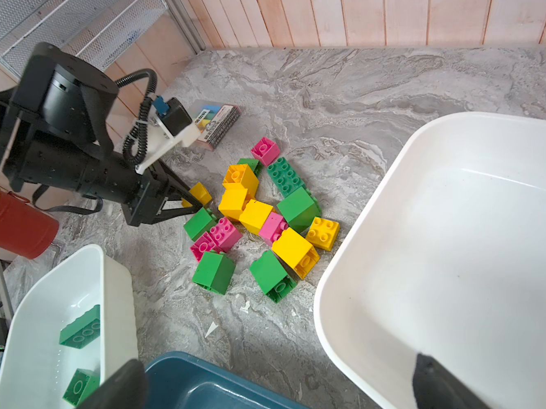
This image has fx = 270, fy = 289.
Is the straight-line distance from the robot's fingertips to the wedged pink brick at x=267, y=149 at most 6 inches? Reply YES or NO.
NO
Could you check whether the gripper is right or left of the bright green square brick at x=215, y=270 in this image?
right
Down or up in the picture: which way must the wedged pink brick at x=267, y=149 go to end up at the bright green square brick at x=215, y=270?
down
